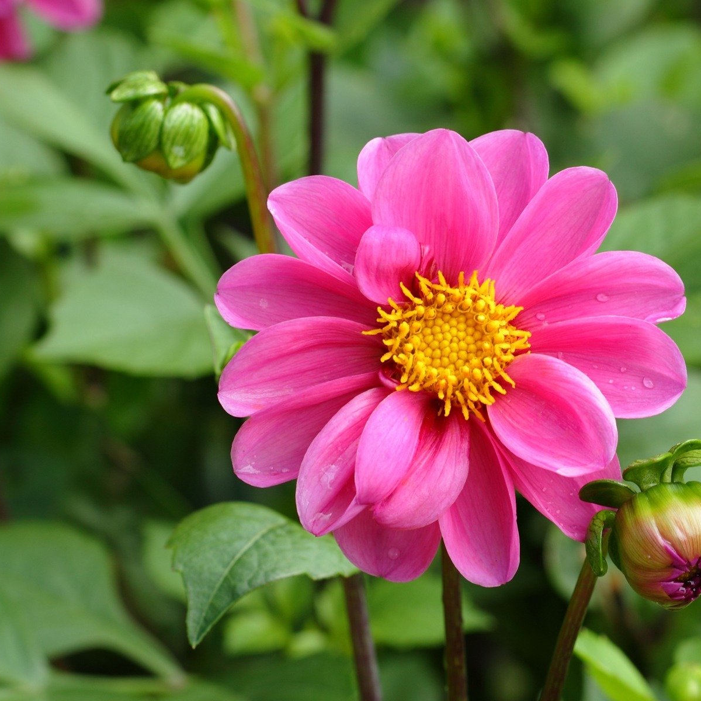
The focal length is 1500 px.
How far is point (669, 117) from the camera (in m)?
0.479
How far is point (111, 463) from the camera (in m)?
0.420
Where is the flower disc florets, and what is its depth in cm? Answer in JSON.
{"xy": [452, 341], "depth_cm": 24.8}
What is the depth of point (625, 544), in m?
0.220
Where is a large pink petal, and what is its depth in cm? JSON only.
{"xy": [295, 361], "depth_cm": 24.0}
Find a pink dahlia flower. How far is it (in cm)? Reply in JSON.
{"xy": [445, 351], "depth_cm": 24.8}
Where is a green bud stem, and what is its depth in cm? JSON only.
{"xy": [245, 159], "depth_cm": 26.5}
